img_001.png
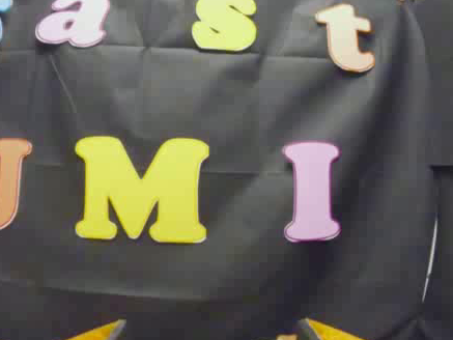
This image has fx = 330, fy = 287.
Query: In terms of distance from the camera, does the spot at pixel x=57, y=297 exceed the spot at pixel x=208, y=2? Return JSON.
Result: {"result": false}
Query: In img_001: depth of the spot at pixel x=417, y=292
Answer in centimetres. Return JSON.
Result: {"result_cm": 81.7}
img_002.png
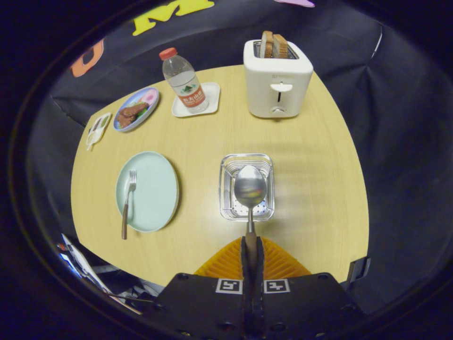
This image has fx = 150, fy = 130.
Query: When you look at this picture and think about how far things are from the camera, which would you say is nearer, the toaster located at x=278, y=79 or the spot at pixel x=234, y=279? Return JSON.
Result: {"result": "spot at pixel x=234, y=279"}
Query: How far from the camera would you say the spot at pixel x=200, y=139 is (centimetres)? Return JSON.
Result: {"result_cm": 35.6}
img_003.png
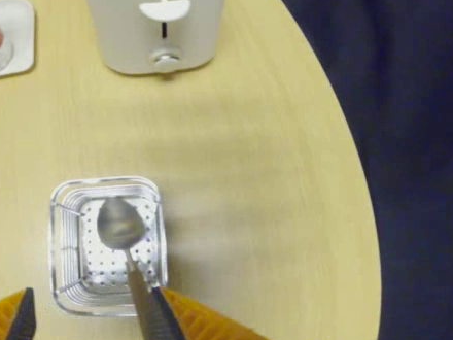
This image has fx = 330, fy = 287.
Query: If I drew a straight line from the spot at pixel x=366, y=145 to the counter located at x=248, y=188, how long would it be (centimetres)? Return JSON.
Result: {"result_cm": 51.3}
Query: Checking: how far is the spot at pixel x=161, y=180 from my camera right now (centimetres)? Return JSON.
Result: {"result_cm": 31.0}
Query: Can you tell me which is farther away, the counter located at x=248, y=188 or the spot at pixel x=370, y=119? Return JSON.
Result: {"result": "spot at pixel x=370, y=119"}
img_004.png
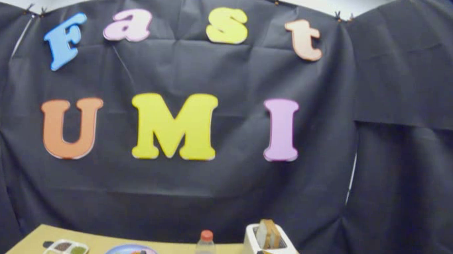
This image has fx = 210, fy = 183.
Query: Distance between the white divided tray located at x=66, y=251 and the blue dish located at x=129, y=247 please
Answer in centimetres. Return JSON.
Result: {"result_cm": 25.4}
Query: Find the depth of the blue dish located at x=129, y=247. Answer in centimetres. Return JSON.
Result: {"result_cm": 59.2}
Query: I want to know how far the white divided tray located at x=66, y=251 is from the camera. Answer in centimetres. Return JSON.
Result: {"result_cm": 46.5}
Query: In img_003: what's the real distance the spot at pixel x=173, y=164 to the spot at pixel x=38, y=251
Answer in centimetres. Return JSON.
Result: {"result_cm": 16.1}
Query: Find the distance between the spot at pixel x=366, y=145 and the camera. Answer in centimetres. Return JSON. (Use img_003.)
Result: {"result_cm": 72.3}
